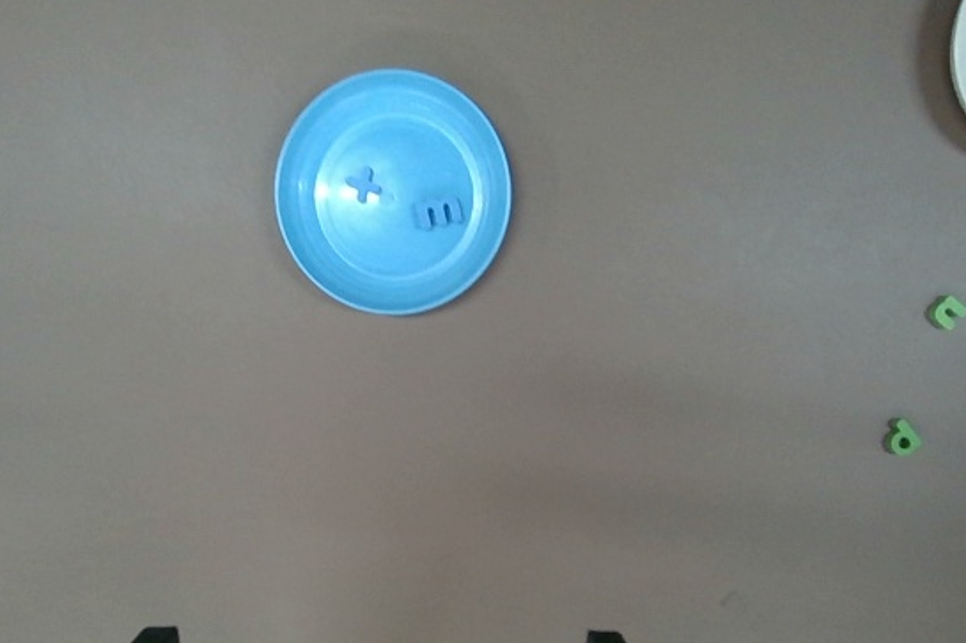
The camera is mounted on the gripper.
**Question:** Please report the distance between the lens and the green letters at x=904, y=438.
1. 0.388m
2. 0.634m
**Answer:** 2

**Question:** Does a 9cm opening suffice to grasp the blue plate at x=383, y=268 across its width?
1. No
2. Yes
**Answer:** 1

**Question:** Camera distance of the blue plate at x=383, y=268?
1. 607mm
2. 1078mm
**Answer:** 1

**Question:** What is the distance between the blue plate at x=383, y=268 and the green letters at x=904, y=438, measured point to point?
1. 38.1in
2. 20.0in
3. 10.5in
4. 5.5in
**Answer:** 2

